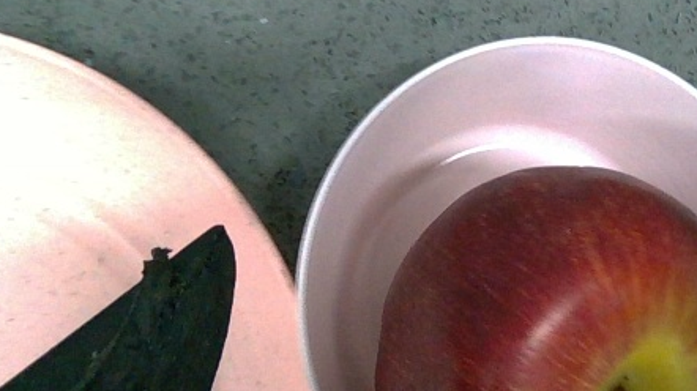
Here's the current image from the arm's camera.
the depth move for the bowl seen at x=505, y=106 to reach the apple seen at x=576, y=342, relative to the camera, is closer
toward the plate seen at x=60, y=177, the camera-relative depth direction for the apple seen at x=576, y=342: farther
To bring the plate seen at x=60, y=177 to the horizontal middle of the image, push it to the right.
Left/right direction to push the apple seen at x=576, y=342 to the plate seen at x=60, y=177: left.
